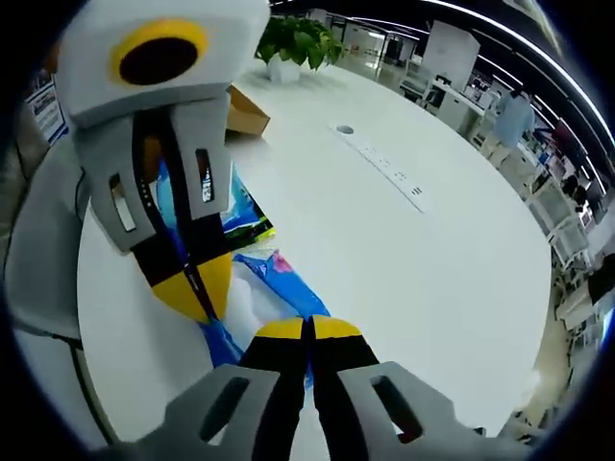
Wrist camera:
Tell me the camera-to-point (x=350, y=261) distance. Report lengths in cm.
Around 23.1 cm

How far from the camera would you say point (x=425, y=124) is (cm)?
Around 55.1 cm

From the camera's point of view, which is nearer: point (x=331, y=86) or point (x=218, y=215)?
Point (x=218, y=215)

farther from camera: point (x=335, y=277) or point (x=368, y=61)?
Point (x=368, y=61)

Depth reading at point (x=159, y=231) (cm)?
Around 7.8 cm

